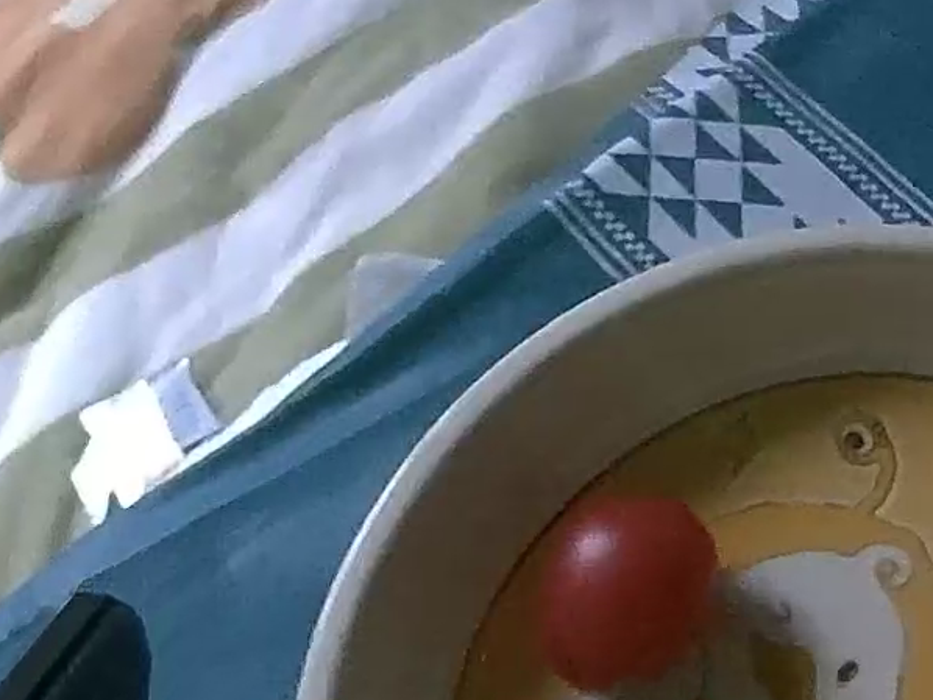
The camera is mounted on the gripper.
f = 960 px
Planning a pinch grasp on the red tomato seen at (x=637, y=562): how wide is it?
=> 2.8 centimetres
camera to the white bowl distance pls
=> 17.9 centimetres
What's the straight distance from the white bowl seen at (x=705, y=329) over to the red tomato seen at (x=637, y=562)?
=> 4.8 centimetres
